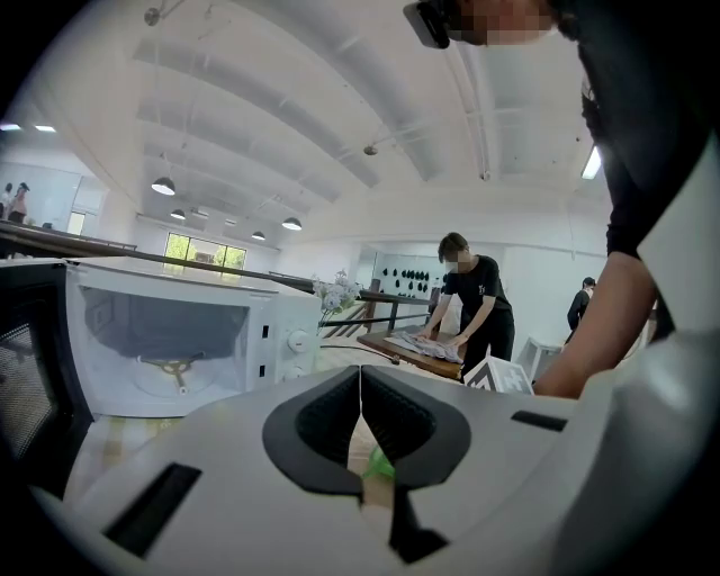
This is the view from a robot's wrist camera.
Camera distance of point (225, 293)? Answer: Roughly 21.9 centimetres.
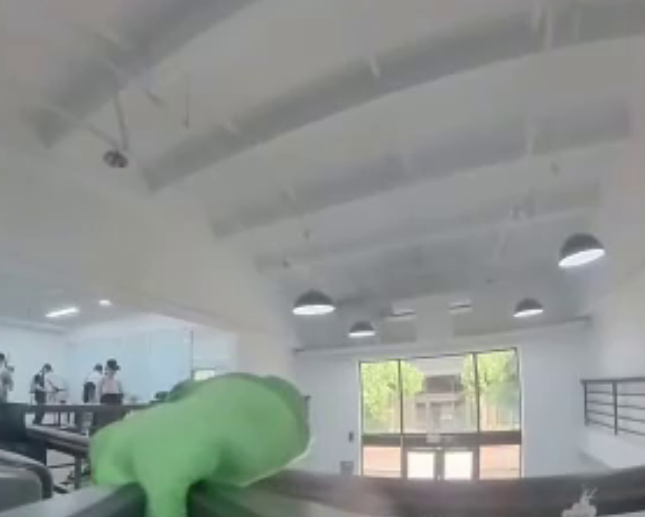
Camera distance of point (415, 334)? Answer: Roughly 584.5 centimetres.
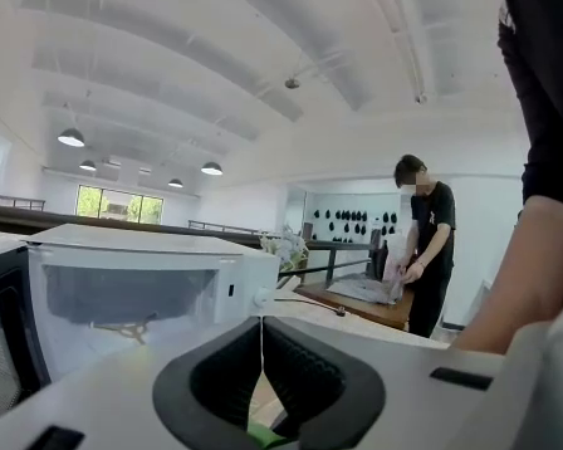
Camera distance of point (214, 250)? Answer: Roughly 33.2 centimetres.
